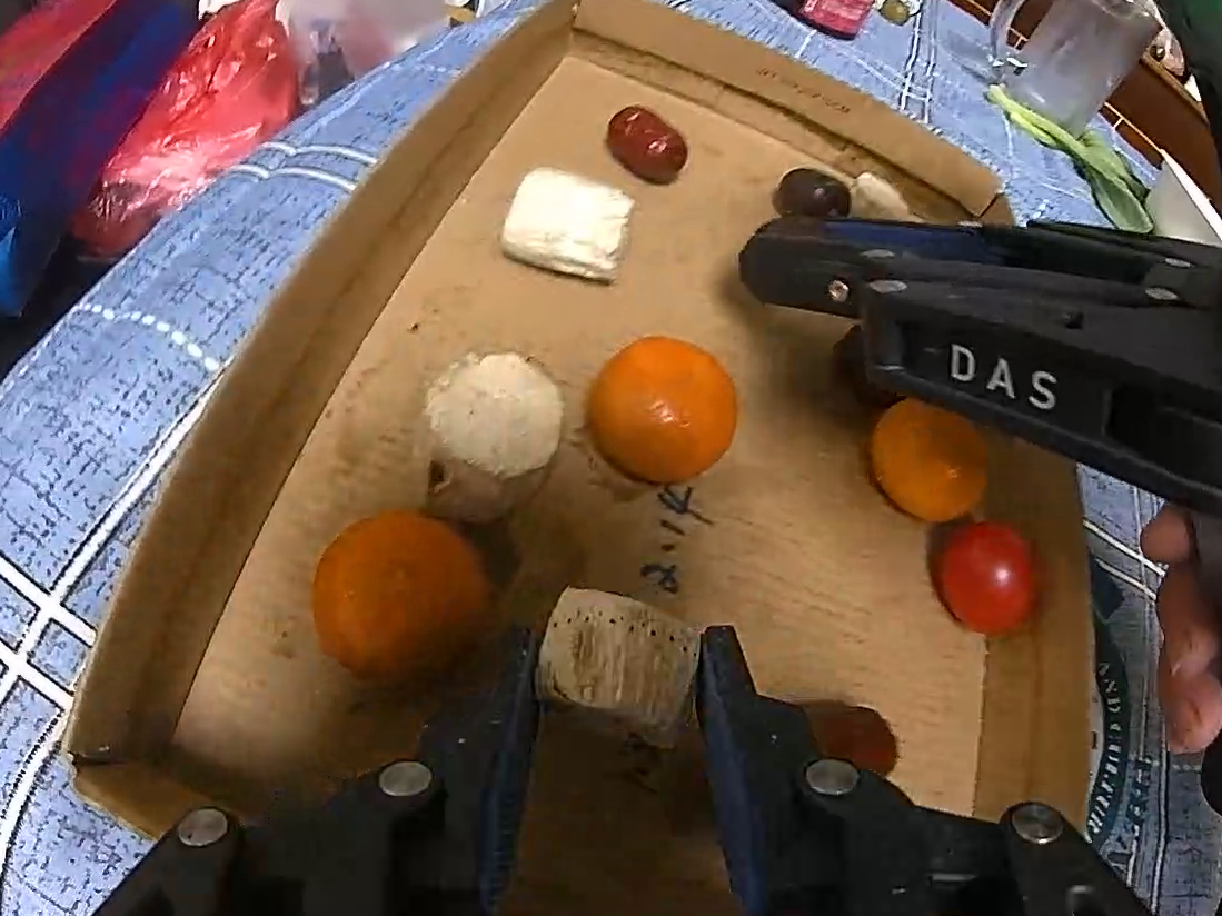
<question>Left or right: which way does the large wrinkled red date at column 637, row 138 travel to reach the cardboard tray at column 211, row 690 in this shot?</question>
<answer>left</answer>
<question>The cardboard tray at column 211, row 690 is where the beige chunk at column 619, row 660 has to end up. Which way does it move, left or right?</question>
<answer>left</answer>
<question>Across the image, toward the beige chunk, which way does the red tomato at column 984, row 565 need to go? Left or right?</question>
<answer>left</answer>
<question>If the beige chunk is the reference, is the large wrinkled red date closer to the camera or farther away?</question>
<answer>farther</answer>
<question>depth check: moving the beige chunk to the red tomato at column 984, row 565, does it go closer to the camera or farther from it?</question>
<answer>farther</answer>
<question>Destination is the cardboard tray at column 211, row 690. Moving the large wrinkled red date there: closer to the camera or farther from the camera?</question>
<answer>closer</answer>
